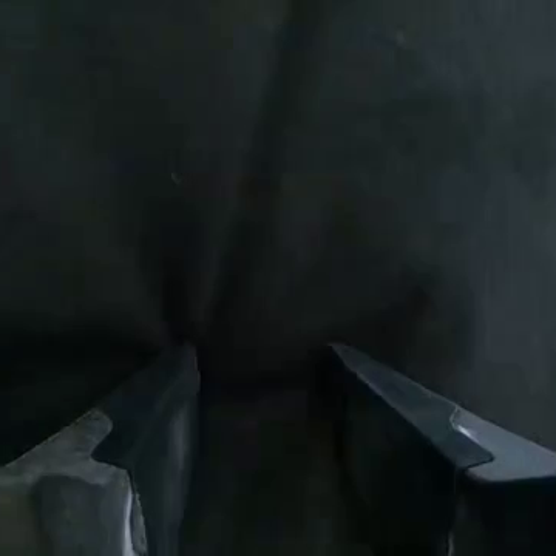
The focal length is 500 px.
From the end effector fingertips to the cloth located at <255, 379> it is 2 millimeters.
